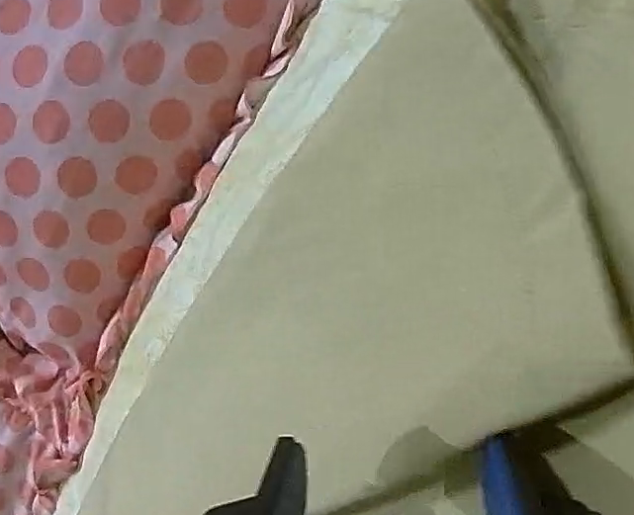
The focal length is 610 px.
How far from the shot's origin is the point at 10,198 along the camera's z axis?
1.298 feet

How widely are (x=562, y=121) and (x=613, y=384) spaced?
74 millimetres

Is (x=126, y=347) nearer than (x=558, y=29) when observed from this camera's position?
No

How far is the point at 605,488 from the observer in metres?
0.096

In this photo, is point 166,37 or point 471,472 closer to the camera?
point 471,472

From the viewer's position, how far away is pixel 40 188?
0.393 meters

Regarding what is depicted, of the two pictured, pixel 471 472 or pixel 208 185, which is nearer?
pixel 471 472

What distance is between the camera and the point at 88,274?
0.419 m

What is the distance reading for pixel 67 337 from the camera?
0.438 metres

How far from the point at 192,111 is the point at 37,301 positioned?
0.617 ft

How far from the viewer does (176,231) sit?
1.293 feet

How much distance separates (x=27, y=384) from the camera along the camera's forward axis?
1.577ft

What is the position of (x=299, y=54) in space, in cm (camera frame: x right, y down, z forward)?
(-1.3, -12.1, 35.0)

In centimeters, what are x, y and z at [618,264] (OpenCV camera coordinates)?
(6.2, 0.1, 11.6)

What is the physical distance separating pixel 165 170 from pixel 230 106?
60 mm

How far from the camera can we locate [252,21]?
0.368 metres

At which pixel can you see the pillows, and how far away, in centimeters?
(40,71), 36.7 centimeters

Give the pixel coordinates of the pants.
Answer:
[455, 208]

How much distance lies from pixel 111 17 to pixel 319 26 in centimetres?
14.0
